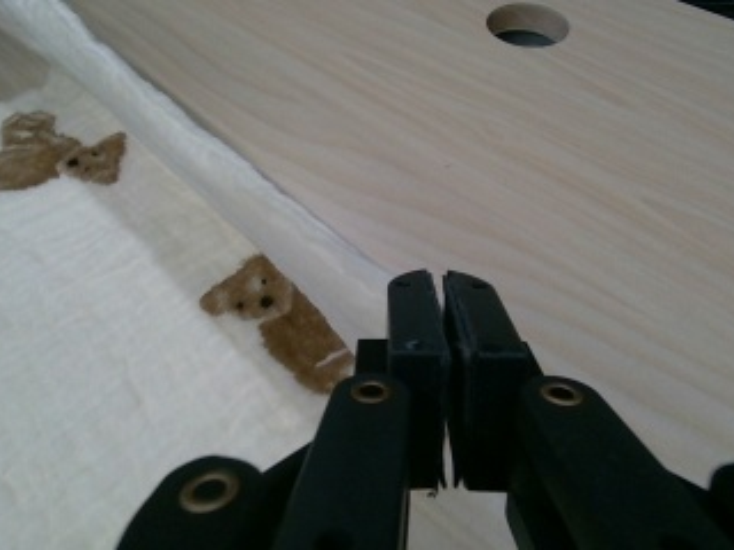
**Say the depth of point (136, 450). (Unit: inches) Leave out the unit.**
6.6

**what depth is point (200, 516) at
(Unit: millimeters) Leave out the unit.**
53

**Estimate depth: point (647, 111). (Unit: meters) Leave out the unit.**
0.246

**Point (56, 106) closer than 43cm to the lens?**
yes

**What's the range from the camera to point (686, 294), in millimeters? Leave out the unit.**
186

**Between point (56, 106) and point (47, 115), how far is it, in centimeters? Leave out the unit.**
0.8

